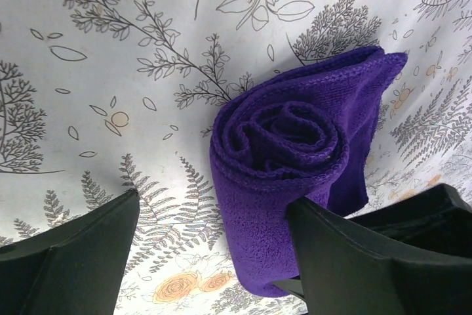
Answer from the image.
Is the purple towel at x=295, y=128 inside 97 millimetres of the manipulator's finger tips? yes
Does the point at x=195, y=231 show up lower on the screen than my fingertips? yes
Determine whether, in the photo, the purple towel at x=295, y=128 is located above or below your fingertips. above
